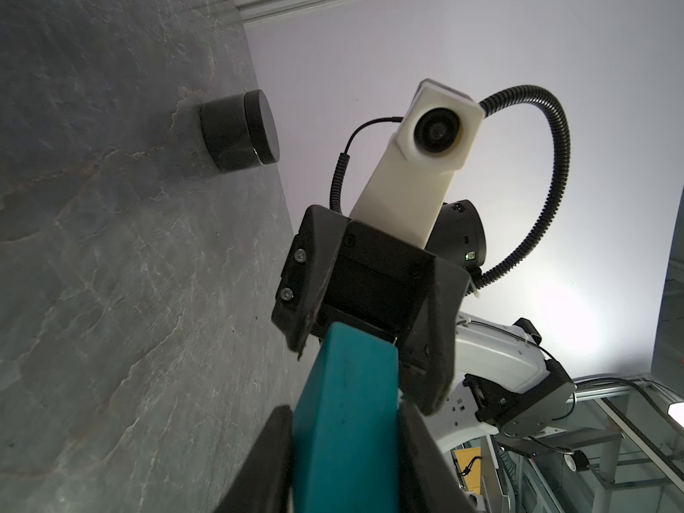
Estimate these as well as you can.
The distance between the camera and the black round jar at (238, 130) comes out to 0.273 m.
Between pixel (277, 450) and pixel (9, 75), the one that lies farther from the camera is pixel (9, 75).
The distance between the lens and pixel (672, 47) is 0.592 m.
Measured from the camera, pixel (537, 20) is 0.565 m away.
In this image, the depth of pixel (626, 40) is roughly 0.584 m.
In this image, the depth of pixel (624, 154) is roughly 0.657 m.
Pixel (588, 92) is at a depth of 0.612 m.
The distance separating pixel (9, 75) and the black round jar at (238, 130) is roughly 0.169 m.
